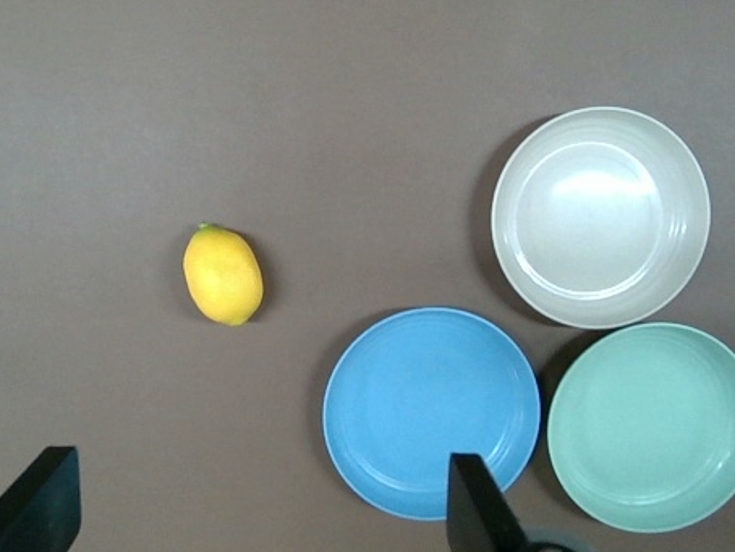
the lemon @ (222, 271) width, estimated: 6.0 centimetres
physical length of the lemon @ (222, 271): 9.0 centimetres
